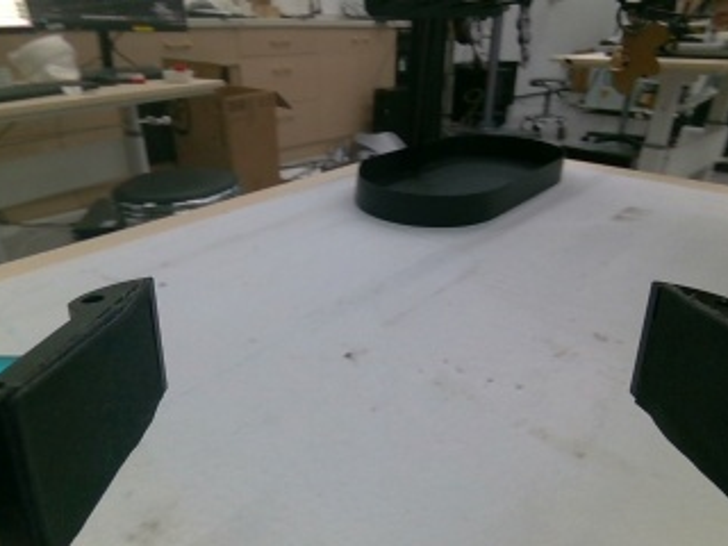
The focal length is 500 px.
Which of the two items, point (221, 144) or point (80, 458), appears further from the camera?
point (221, 144)

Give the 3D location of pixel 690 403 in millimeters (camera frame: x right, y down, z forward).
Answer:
(53, 21, 81)

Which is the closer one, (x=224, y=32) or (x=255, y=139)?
(x=255, y=139)

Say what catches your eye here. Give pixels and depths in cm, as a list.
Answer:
- tray (458,180): 57.3 cm

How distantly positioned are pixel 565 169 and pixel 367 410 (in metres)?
0.503

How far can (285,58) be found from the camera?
2798 mm

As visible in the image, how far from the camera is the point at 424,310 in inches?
12.45

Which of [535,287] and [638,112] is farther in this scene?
[638,112]

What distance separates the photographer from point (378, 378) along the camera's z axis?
255 mm

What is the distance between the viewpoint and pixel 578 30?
3.819m

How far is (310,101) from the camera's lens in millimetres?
3029

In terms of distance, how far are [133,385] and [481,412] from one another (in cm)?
18.8

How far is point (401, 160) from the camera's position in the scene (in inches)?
22.82

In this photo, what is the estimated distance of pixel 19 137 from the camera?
1708mm

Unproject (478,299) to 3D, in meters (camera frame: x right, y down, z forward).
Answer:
(0.076, 0.017, 0.329)

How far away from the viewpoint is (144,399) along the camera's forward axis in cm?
8.1

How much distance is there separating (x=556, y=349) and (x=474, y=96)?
370.2 cm

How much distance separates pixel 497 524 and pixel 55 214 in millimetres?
2038
